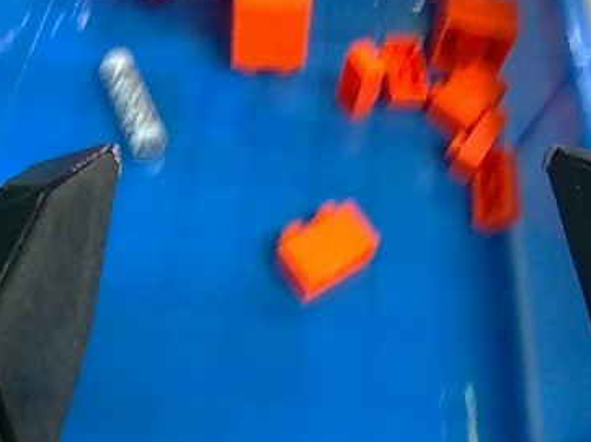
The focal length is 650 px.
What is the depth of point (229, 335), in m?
0.21
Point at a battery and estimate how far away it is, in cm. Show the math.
Location: (131, 103)
Endpoints: (115, 113), (150, 97)
Apparent size = sqrt((150 - 115)**2 + (113 - 97)**2) = 38 px
True size ~ 1.5 cm
Depth = focal length * true size / apparent size = 650 * 1.5 / 38 = 25.7 cm
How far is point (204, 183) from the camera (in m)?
0.24
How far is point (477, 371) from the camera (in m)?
0.21
